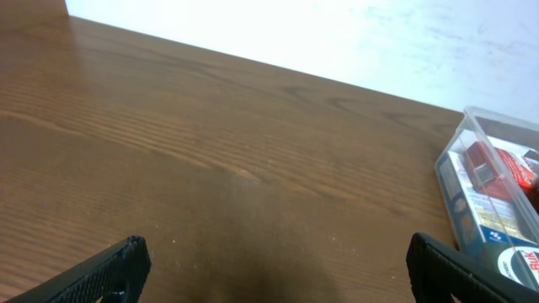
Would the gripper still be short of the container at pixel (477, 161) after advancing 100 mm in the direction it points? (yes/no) Yes.
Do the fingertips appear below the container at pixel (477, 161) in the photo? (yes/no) Yes.
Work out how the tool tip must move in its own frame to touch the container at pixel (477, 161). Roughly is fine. 257 mm right, 86 mm down and 228 mm forward.
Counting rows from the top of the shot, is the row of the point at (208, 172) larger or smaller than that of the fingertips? Smaller.
